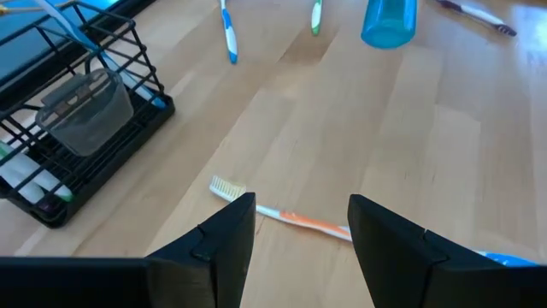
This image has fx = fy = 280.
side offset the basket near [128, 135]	15.6 cm to the left
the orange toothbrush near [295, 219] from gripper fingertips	12.3 cm
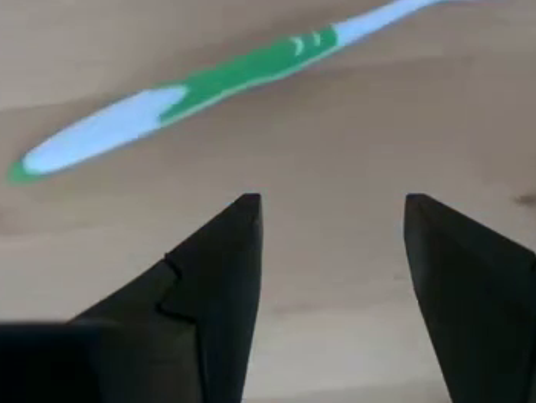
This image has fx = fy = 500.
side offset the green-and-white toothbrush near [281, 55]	1.5 cm to the left
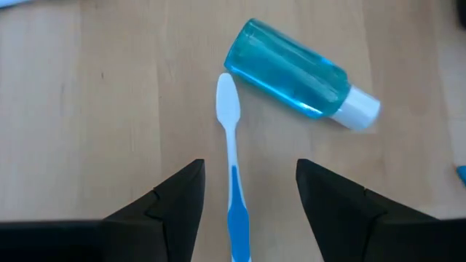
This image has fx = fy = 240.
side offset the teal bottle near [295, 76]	2.5 cm to the right
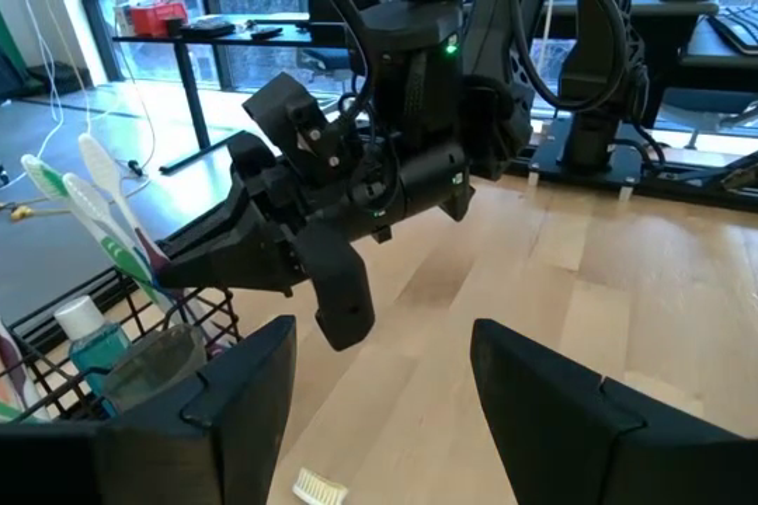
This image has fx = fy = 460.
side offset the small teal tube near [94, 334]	17.5 cm to the left
